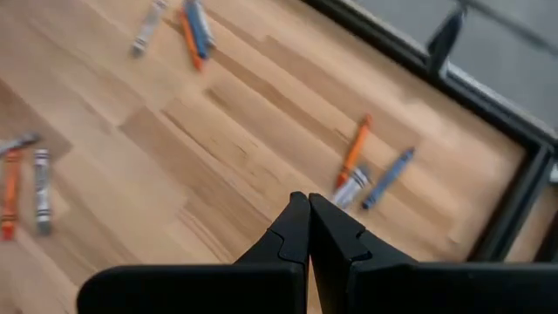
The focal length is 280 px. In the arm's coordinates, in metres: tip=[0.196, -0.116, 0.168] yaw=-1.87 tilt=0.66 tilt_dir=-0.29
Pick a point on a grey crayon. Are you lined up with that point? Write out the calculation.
Grey crayon: pixel (350, 185)
Spot straight below the gripper: (295, 230)
Offset right in the picture ≈ 0.059 m
Offset up in the picture ≈ 0.046 m
Picture right, in the arm's axes = (cos(yaw), sin(yaw)) = (cos(-1.87), sin(-1.87)) = (-0.295, -0.956)
Picture up, in the arm's axes = (-sin(yaw), cos(yaw)) = (0.956, -0.295)
Move = offset right × picture right + offset up × picture up = 0.059 × (-0.295, -0.956) + 0.046 × (0.956, -0.295) = (0.027, -0.070) m
New position = tip + move = (0.196, -0.116) + (0.027, -0.070) = (0.223, -0.186) m
Length of the move = √(0.027² + (-0.070)²) = 0.075 m
Lined up (within 0.02 m)? 0.075 ≥ 0.02, so no
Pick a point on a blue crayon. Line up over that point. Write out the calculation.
Blue crayon: pixel (389, 174)
Spot straight below the gripper: (295, 230)
Offset right in the picture ≈ 0.102 m
Offset up in the picture ≈ 0.059 m
Picture right, in the arm's axes = (cos(yaw), sin(yaw)) = (cos(-1.87), sin(-1.87)) = (-0.295, -0.956)
Picture up, in the arm's axes = (-sin(yaw), cos(yaw)) = (0.956, -0.295)
Move = offset right × picture right + offset up × picture up = 0.102 × (-0.295, -0.956) + 0.059 × (0.956, -0.295) = (0.026, -0.115) m
New position = tip + move = (0.196, -0.116) + (0.026, -0.115) = (0.222, -0.231) m
Length of the move = √(0.026² + (-0.115)²) = 0.118 m
Lined up to begin with (within 0.02 m)? 0.118 ≥ 0.02, so no
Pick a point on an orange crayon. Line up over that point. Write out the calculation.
Orange crayon: pixel (354, 153)
Spot straight below the gripper: (295, 230)
Offset right in the picture ≈ 0.065 m
Offset up in the picture ≈ 0.082 m
Picture right, in the arm's axes = (cos(yaw), sin(yaw)) = (cos(-1.87), sin(-1.87)) = (-0.295, -0.956)
Picture up, in the arm's axes = (-sin(yaw), cos(yaw)) = (0.956, -0.295)
Move = offset right × picture right + offset up × picture up = 0.065 × (-0.295, -0.956) + 0.082 × (0.956, -0.295) = (0.059, -0.086) m
New position = tip + move = (0.196, -0.116) + (0.059, -0.086) = (0.255, -0.202) m
Length of the move = √(0.059² + (-0.086)²) = 0.104 m
Lined up to begin with (within 0.02 m)? 0.104 ≥ 0.02, so no
